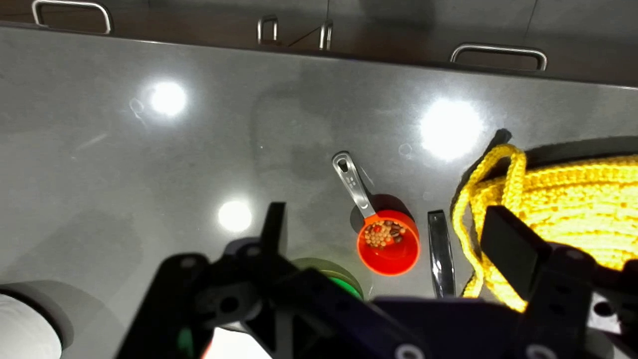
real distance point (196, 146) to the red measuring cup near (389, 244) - 229 mm.
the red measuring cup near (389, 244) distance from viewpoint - 393 mm.
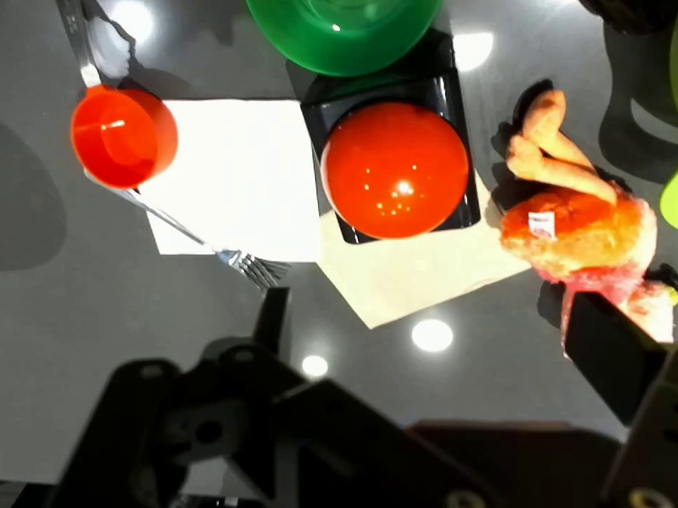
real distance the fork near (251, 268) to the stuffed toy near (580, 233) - 288 mm.
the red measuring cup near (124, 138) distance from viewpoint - 419 mm.
